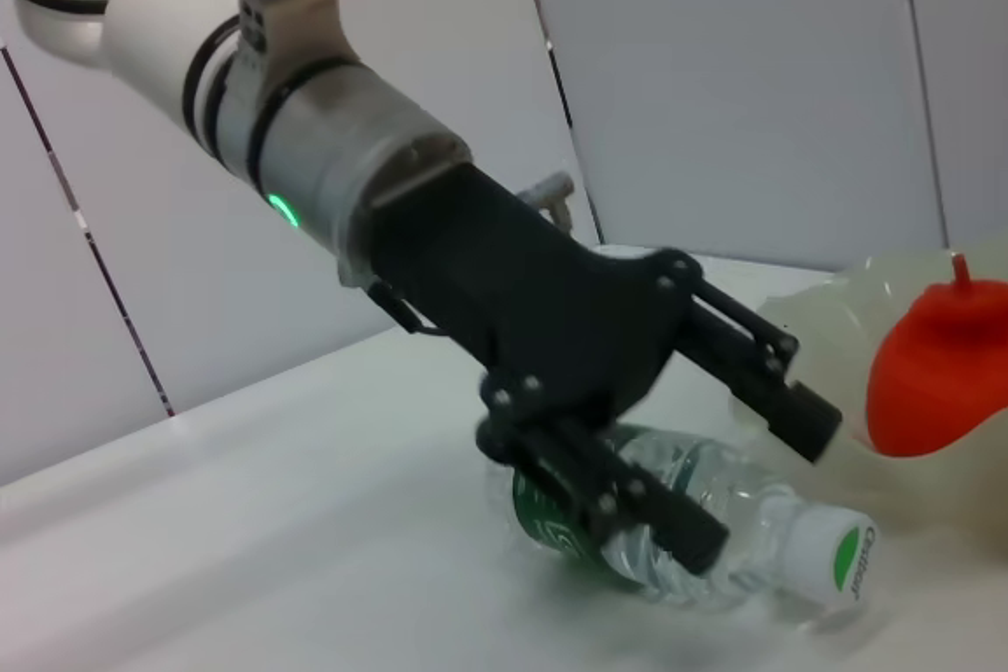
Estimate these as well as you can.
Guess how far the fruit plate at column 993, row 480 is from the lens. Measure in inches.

Roughly 14.4 inches

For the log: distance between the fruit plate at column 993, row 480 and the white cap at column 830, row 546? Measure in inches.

Roughly 2.7 inches

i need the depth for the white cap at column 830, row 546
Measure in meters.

Roughly 0.339 meters

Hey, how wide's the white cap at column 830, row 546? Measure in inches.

Roughly 1.0 inches

